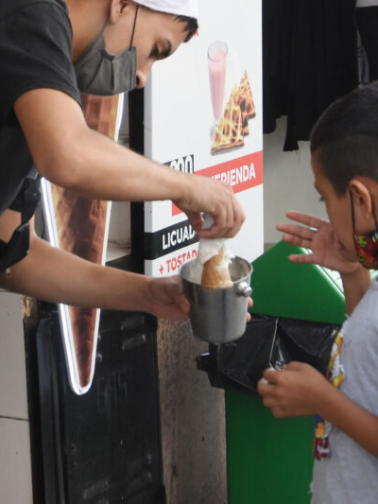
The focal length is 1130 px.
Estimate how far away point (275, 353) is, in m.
2.945
